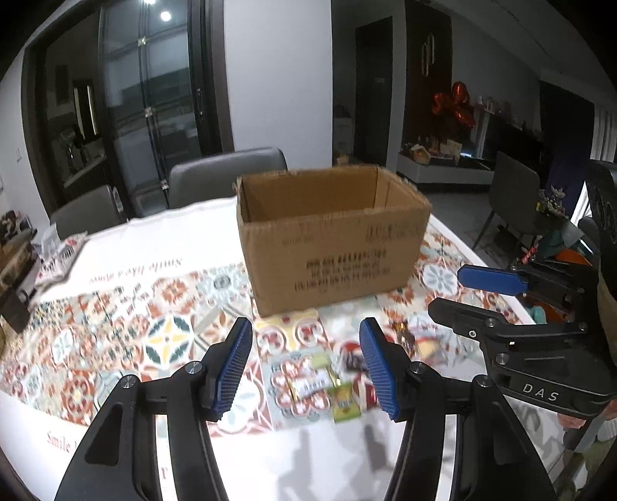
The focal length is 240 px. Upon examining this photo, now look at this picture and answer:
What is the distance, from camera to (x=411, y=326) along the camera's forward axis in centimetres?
30.5

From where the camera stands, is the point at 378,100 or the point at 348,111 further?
the point at 348,111

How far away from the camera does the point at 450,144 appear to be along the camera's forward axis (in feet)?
6.74

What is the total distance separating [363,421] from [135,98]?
1715mm

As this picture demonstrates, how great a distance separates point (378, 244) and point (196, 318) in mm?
278

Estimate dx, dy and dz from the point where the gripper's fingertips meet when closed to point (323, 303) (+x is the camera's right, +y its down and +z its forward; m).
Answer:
(0.025, 0.024, 0.201)

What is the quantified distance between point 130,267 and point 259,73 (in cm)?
116.7

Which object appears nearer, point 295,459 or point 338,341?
point 295,459

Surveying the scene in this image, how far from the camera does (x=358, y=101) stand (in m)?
2.80

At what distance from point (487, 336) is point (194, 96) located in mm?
1527

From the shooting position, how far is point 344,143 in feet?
10.79

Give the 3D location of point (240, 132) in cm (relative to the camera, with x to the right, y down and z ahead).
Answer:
(-37.0, -73.1, 115.8)

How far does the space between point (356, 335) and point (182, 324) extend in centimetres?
25.5

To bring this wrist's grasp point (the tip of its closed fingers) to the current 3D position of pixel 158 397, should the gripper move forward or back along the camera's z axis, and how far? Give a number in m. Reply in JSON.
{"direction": "back", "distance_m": 0.067}

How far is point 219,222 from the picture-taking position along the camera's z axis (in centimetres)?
53.1

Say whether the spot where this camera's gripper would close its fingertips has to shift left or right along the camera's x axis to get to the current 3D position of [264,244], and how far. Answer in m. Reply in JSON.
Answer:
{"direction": "left", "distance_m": 0.042}

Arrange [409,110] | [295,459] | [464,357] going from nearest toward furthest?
[295,459]
[464,357]
[409,110]

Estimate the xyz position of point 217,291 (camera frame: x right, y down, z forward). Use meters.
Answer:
(-0.144, 0.048, 0.365)

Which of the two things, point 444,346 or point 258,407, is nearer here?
point 258,407

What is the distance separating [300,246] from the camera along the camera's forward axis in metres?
0.25

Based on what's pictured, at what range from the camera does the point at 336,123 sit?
3.07m

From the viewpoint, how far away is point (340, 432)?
20.5cm

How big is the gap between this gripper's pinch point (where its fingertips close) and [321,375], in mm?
153

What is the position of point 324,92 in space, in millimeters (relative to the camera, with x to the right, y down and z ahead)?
(106, -981, 1113)

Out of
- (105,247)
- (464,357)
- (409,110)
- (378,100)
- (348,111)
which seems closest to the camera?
(464,357)

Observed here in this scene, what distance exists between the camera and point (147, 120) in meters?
1.00

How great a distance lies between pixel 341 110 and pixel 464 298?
368.8cm
